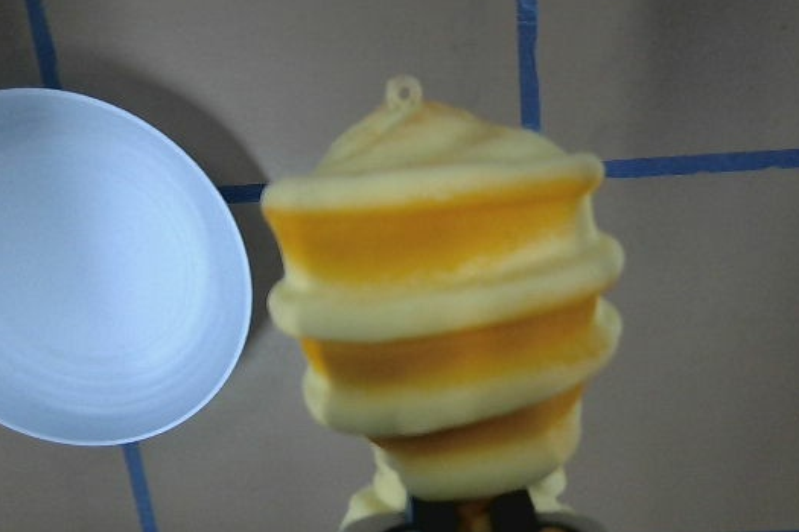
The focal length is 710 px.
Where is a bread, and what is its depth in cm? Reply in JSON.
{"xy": [445, 321], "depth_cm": 9.9}
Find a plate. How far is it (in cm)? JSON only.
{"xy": [70, 268], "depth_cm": 39.3}
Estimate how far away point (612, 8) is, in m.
0.343
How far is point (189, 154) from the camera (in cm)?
37.3
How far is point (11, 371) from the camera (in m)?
0.405
